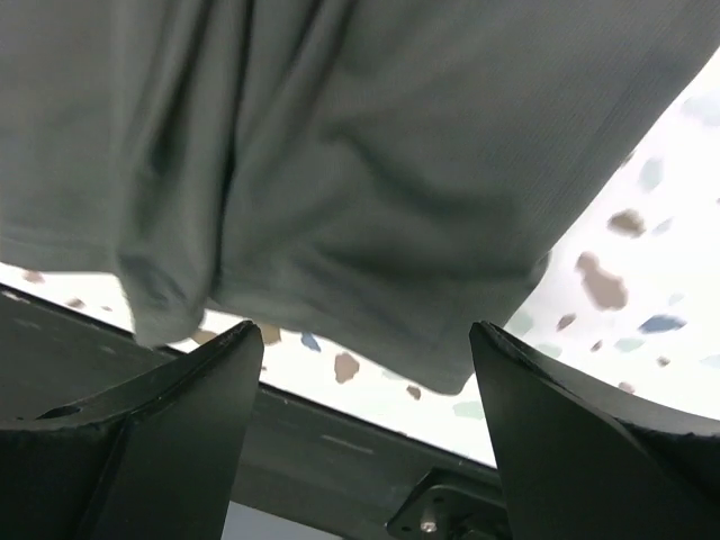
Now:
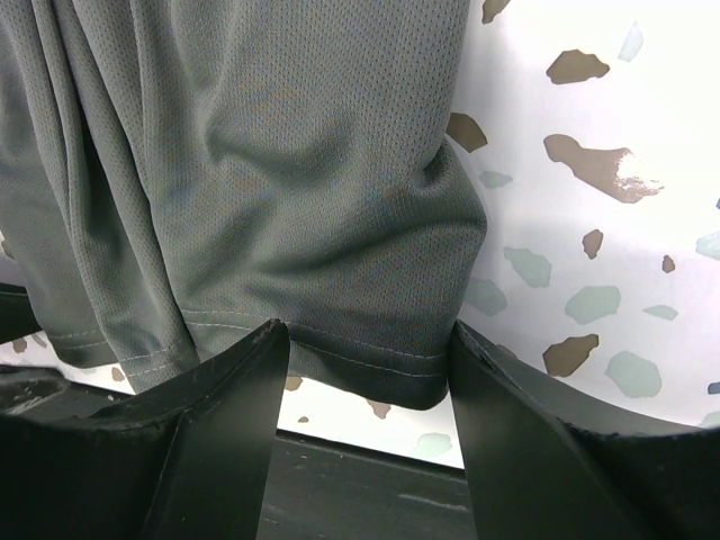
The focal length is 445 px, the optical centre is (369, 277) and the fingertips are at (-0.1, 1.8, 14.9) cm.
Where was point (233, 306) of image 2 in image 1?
[278, 277]
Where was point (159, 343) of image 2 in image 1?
[182, 293]
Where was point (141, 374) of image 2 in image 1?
[153, 319]
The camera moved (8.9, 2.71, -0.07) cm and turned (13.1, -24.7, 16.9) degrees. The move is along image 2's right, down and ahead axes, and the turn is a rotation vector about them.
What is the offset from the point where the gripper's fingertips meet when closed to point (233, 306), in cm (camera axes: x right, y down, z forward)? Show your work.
Same point in image 1: (278, 277)
Lens distortion: small
Corrected for the turn = (278, 277) rotated by (-13.1, 24.7, -16.9) degrees = (491, 380)
Parallax in x = 491 - 233 = 258 px
Pixels from centre = 491 - 369 = 122 px
Depth = (focal length * move right - pixels from centre * move ahead) / parallax = (445 * 8.9 - 122 * (-0.07)) / 258 = (3960.5 - (-8.54)) / 258 = 3969.04 / 258 = 15.4 cm
Right of the camera = (x - centre x) * depth / focal length = (233 - 369) * 15.4 / 445 = -4.7 cm
Down from the camera = (y - centre y) * depth / focal length = (306 - 277) * 15.4 / 445 = 1.0 cm
From the fingertips = (right, down, depth) - fingertips = (-4.7, 1.0, 15.4) - (-0.1, 1.8, 14.9) = (-4.6, -0.8, 0.5) cm
Between the fingers? maybe
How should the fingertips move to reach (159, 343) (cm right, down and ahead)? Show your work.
Same point in image 1: (182, 293)
Lens distortion: small
Corrected for the turn = (182, 293) rotated by (-13.1, 24.7, -16.9) degrees = (406, 417)
Parallax in x = 406 - 159 = 247 px
Pixels from centre = 406 - 369 = 37 px
Depth = (focal length * move right - pixels from centre * move ahead) / parallax = (445 * 8.9 - 37 * (-0.07)) / 247 = (3960.5 - (-2.59)) / 247 = 3963.09 / 247 = 16.0 cm
Right of the camera = (x - centre x) * depth / focal length = (159 - 369) * 16.0 / 445 = -7.6 cm
Down from the camera = (y - centre y) * depth / focal length = (343 - 277) * 16.0 / 445 = 2.4 cm
From the fingertips = (right, down, depth) - fingertips = (-7.6, 2.4, 16.0) - (-0.1, 1.8, 14.9) = (-7.5, 0.6, 1.1) cm
Between the fingers? no
